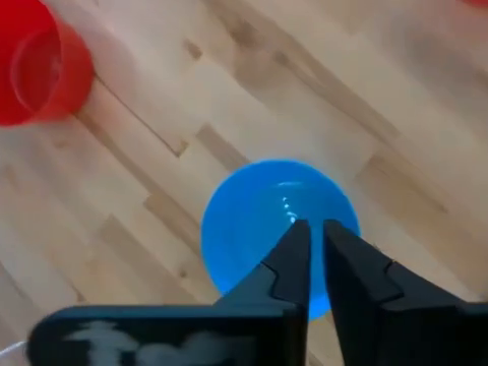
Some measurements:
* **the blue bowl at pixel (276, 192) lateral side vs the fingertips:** left
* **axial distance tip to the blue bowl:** 7 inches
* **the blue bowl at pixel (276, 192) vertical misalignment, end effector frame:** down: 2 inches
